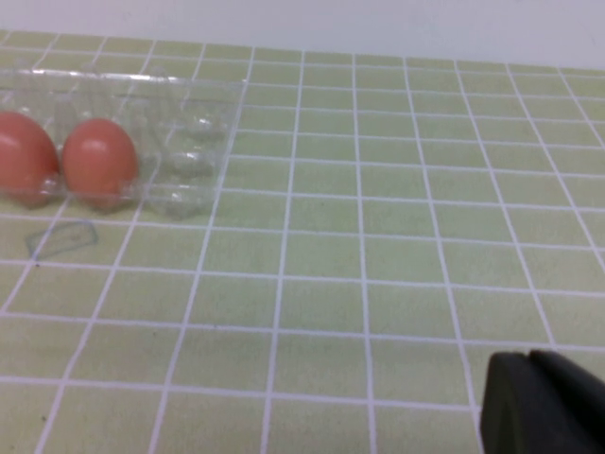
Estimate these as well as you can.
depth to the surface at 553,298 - 33 centimetres
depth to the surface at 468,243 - 36 centimetres
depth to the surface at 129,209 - 36 centimetres
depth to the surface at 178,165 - 40 centimetres
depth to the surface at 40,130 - 36 centimetres
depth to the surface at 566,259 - 35 centimetres
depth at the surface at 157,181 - 38 centimetres
